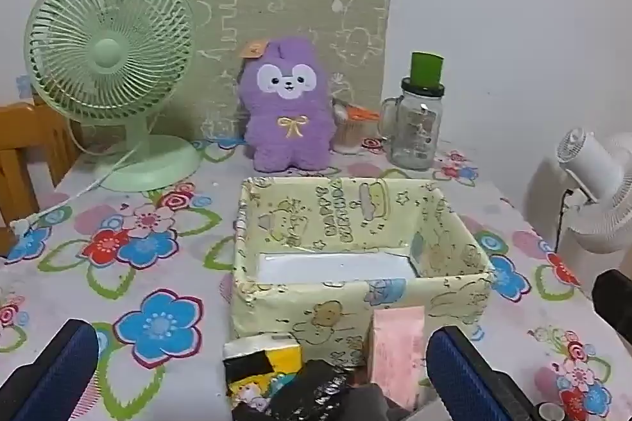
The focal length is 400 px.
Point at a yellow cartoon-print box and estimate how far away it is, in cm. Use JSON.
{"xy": [286, 214], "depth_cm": 38.9}
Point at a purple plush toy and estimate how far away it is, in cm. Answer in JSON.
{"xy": [282, 90], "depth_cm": 57.3}
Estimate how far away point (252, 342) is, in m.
0.24
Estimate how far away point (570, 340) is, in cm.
30.0
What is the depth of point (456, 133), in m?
0.73
